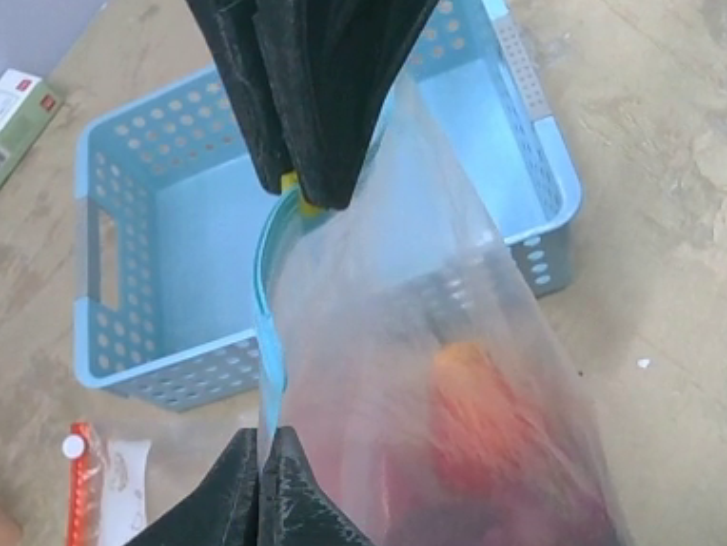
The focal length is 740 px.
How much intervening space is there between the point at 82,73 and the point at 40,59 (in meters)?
0.053

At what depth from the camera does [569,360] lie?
416mm

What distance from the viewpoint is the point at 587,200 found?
45.7 centimetres

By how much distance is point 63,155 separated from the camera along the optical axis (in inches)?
25.60

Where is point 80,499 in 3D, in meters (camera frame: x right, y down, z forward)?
(-0.185, 0.148, 0.463)

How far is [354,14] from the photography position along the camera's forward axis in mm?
152

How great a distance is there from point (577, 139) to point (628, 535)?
24.1 centimetres

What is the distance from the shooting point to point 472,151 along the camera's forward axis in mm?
500

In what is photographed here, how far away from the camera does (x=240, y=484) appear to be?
0.106m

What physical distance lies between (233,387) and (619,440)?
0.742ft

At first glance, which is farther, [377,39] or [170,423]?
[170,423]

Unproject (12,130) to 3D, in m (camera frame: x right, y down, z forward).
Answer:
(-0.317, -0.129, 0.651)

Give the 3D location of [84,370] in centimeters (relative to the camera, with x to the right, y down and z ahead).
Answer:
(-16.2, 5.6, 41.6)

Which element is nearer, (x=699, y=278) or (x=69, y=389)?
(x=699, y=278)

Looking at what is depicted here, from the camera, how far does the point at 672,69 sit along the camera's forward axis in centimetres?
48.0

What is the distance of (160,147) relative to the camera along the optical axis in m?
0.554

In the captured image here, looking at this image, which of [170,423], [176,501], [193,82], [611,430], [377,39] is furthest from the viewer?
[193,82]

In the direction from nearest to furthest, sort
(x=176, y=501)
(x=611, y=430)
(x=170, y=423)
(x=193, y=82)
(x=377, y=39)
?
(x=377, y=39) < (x=611, y=430) < (x=176, y=501) < (x=170, y=423) < (x=193, y=82)

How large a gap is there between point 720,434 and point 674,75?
0.745ft

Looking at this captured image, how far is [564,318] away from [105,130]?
0.340 m

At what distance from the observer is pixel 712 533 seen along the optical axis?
35.5 cm

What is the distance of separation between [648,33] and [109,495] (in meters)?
0.453

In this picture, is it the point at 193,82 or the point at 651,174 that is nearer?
the point at 651,174
